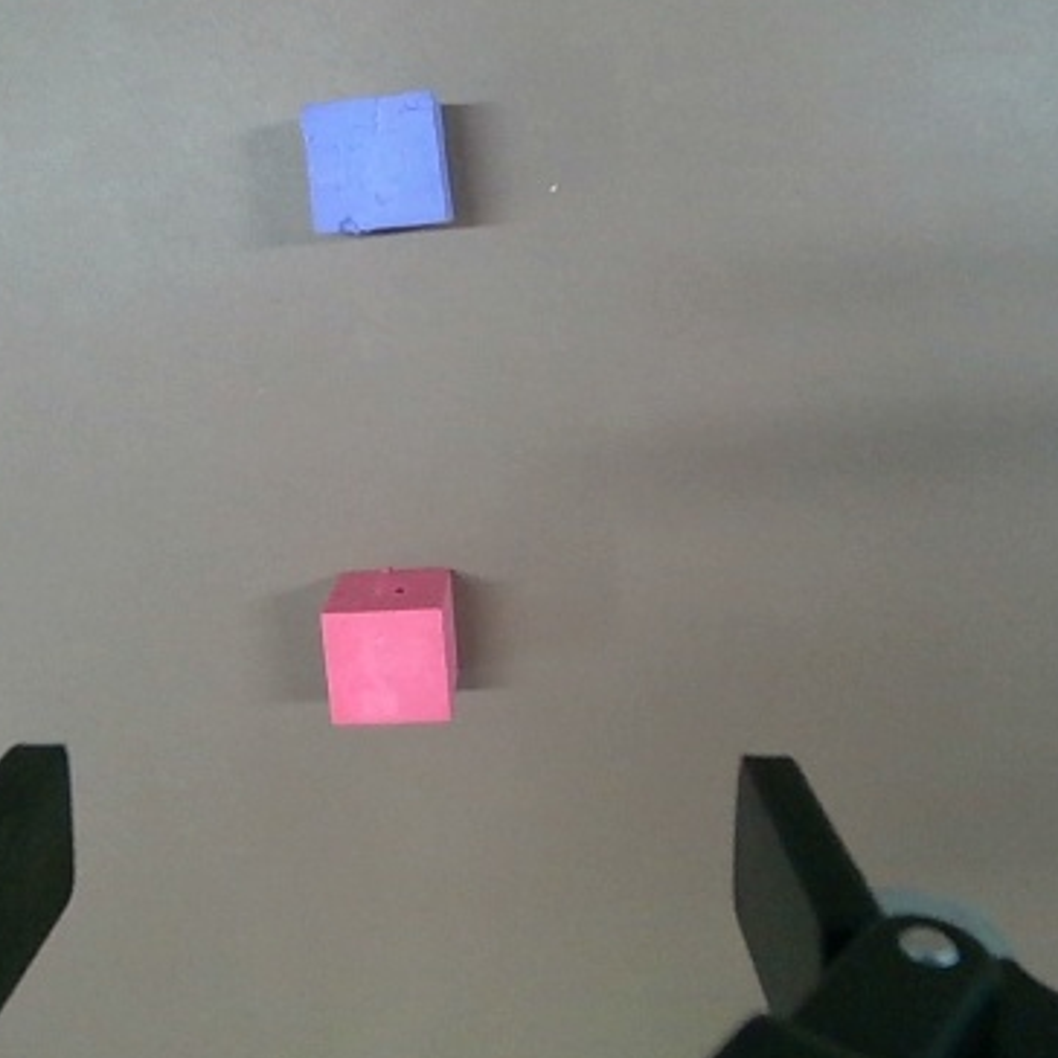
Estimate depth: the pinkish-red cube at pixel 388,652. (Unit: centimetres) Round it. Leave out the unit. 55
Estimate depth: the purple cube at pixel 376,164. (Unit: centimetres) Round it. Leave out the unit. 51
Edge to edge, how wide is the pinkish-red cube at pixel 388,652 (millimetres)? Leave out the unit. 67
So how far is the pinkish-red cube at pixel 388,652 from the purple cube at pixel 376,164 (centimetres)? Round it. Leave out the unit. 23
